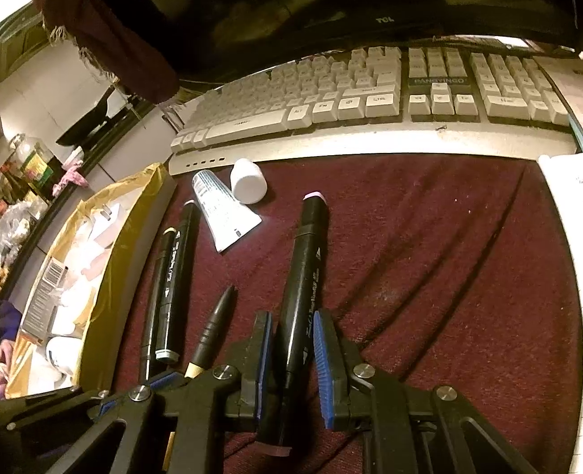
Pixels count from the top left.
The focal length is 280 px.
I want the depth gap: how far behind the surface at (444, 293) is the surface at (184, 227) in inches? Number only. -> 4.0
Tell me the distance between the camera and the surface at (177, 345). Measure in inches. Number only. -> 5.8
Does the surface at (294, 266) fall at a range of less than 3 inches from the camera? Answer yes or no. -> no
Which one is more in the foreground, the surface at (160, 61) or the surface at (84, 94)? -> surface at (160, 61)
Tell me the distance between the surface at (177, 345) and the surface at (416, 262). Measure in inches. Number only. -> 5.6
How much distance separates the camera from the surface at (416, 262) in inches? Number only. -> 4.9
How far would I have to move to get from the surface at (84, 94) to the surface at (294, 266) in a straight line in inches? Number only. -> 64.1
